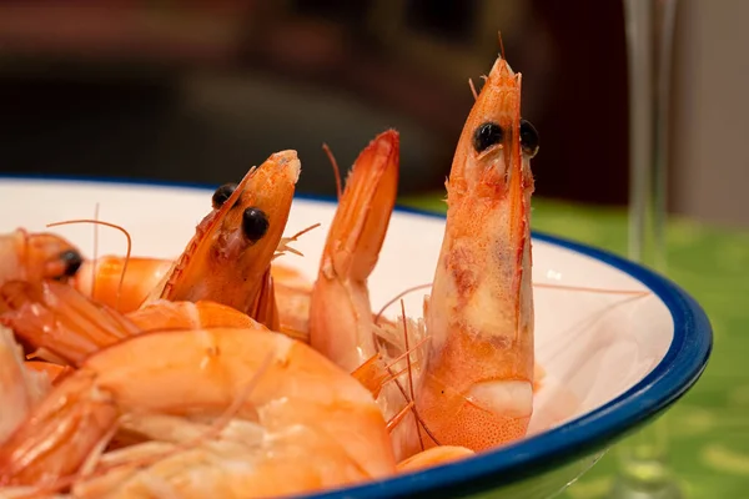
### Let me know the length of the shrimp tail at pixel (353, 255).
0.047 m

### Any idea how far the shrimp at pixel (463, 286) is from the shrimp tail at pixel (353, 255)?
0.033 m

